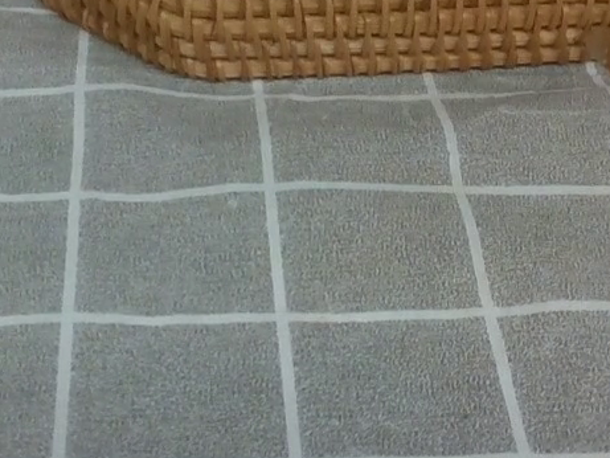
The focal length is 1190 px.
Q1. What is the distance between the camera and the point at (527, 437)? Reply in plain English.
A1. Its depth is about 254 mm.

Q2. Depth reading at the point at (581, 80)? Reply in plain English.
A2. Roughly 343 mm.

Q3. Quick one: the point at (462, 395) or the point at (319, 163), which is farther out from the camera? Reply in plain English.
A3. The point at (319, 163) is further.

Q4. From the viewpoint of this shot, is the point at (244, 297) under 200 mm away? Answer yes or no.
A4. No

Q5. Q: distance between the point at (406, 16) and the point at (581, 80)? Reply in plain English.
A5. About 57 mm apart.

Q6. distance camera the point at (406, 16)
Reply in plain English.
A6. 323 mm from the camera.

Q7. Let me know whether the point at (552, 101) is farther from the camera than 200 mm. Answer yes or no.
A7. Yes

Q8. The point at (552, 101) from the point at (319, 163), distance? Reply in plain English.
A8. I get 70 mm.

